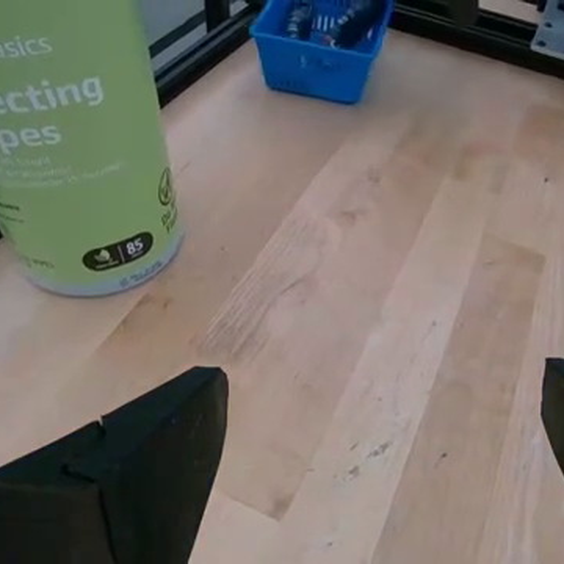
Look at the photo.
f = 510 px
Operator: Report fingertip-to-wipes canister at (36, 141) range. Tell me briefly.
Robot: Around 207 mm, I'd say.
